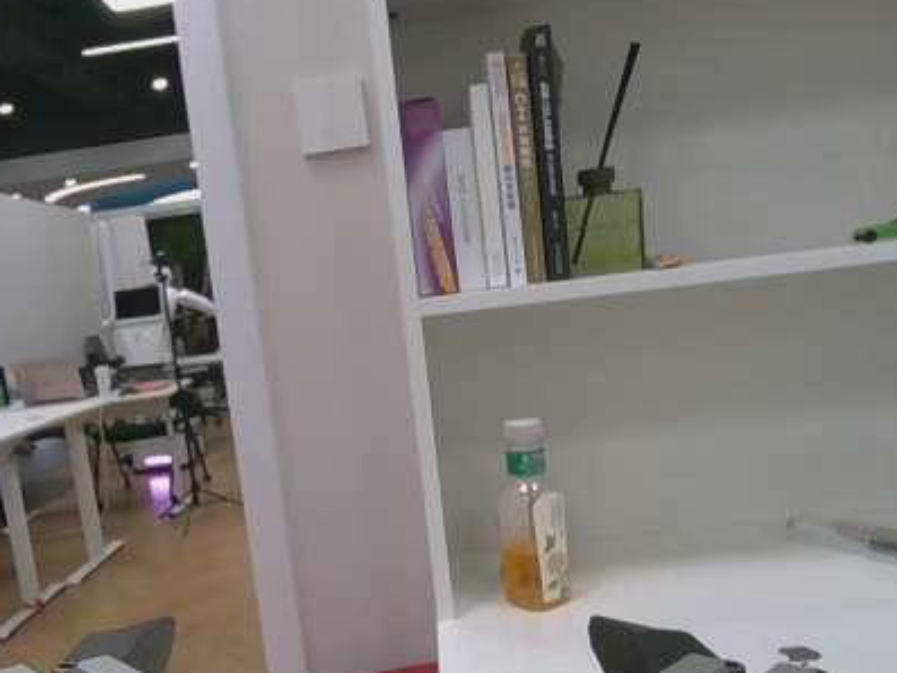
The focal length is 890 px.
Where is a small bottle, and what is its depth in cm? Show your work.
Location: (532, 513)
Opposite edges: (525, 422), (538, 611)
Size in pixels = sqrt((538 - 525)^2 + (611 - 422)^2) = 189 px
Actual size ≈ 20.3 cm
Depth = focal length * actual size / size in pixels = 890 * 20.3 / 189 = 95.6 cm
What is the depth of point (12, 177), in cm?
621.4
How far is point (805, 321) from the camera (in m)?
1.10
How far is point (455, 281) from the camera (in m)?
0.95
